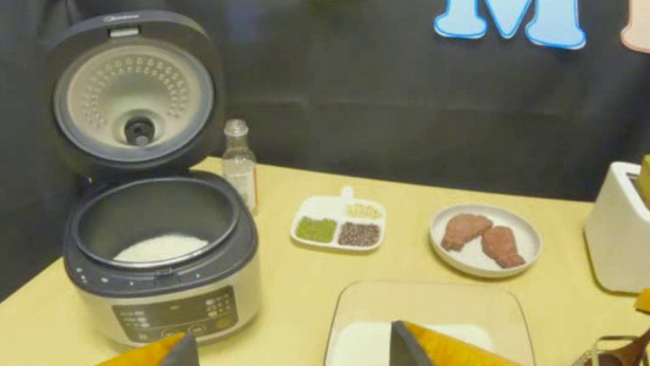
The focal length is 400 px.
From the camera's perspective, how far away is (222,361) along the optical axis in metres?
0.422

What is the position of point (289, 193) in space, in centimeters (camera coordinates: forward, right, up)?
(83.5, -7.5, -2.6)

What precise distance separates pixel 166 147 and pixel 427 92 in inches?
23.97

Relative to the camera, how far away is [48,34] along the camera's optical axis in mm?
784

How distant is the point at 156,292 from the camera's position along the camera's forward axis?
0.347m

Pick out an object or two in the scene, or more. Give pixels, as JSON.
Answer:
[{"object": "wire chopstick holder", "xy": [589, 365]}]

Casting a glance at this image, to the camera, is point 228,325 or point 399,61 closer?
point 228,325

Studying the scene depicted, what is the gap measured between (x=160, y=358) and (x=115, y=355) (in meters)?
0.390

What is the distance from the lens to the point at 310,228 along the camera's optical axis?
0.684 m

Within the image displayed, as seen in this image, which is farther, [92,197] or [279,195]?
[279,195]

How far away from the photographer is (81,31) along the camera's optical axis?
0.338 meters

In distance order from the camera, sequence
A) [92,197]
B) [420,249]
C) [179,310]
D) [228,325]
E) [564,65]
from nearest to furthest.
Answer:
[179,310] < [228,325] < [92,197] < [420,249] < [564,65]

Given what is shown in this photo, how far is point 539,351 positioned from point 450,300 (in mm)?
162

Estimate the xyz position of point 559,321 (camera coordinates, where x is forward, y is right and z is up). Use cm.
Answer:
(45.4, 33.9, -23.3)

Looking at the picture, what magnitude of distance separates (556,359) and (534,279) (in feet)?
0.592

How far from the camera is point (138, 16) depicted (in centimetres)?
37.0

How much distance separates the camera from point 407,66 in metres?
0.839

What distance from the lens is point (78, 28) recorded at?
0.343 metres
